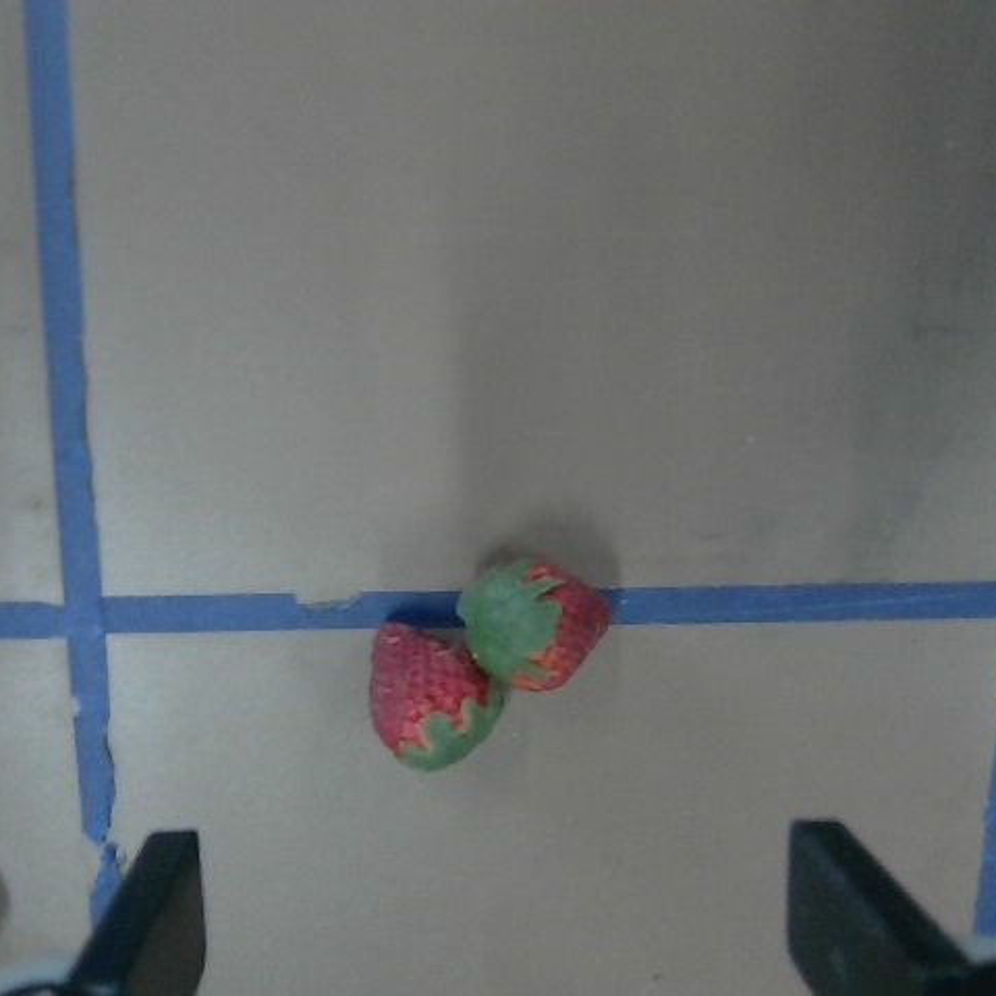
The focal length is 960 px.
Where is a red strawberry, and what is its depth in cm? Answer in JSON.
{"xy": [438, 706], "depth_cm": 22.0}
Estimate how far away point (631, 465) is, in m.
0.24
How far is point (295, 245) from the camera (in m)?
0.23
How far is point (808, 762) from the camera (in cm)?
25.4
